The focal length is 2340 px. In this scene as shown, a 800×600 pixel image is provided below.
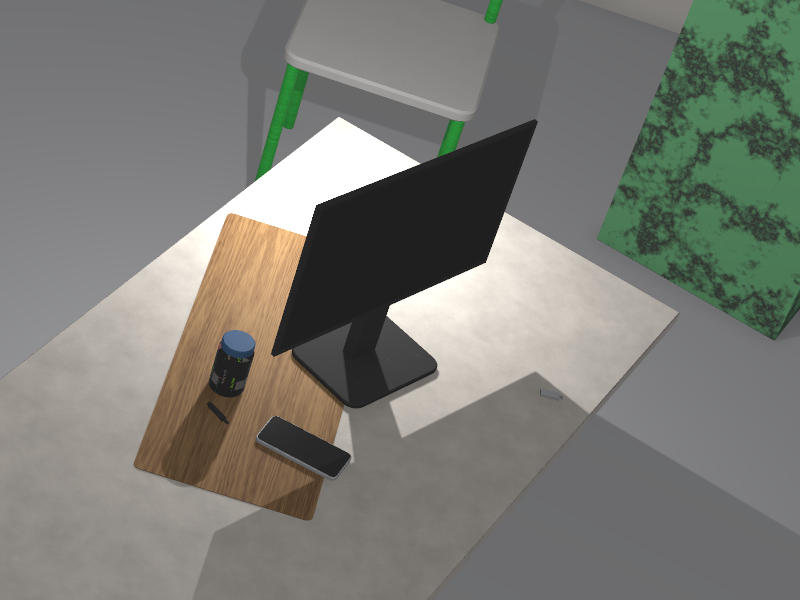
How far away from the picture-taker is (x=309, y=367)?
3930 mm

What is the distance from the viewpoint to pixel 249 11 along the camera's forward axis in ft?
19.641

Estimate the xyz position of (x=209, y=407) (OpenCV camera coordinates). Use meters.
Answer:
(-0.310, 0.175, 3.799)

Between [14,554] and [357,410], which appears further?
[357,410]

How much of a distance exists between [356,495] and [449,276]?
18.53 inches

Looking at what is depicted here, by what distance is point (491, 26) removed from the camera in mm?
5358

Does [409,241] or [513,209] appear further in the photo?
[513,209]

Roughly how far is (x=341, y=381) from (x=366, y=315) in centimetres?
12.5

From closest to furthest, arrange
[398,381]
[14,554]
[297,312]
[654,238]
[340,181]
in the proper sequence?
[14,554], [297,312], [398,381], [340,181], [654,238]

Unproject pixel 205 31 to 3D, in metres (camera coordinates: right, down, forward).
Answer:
(-0.489, -0.674, 5.867)

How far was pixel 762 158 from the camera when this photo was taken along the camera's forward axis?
529.2 cm

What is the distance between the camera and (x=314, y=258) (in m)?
3.640

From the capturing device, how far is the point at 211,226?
163.90 inches

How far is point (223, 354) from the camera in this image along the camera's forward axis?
3.782 meters

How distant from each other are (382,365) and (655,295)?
167.3cm

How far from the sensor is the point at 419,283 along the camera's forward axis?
12.954 ft

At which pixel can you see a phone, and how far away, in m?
(303, 448), 3.780 m

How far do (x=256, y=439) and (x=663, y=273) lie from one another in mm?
2019
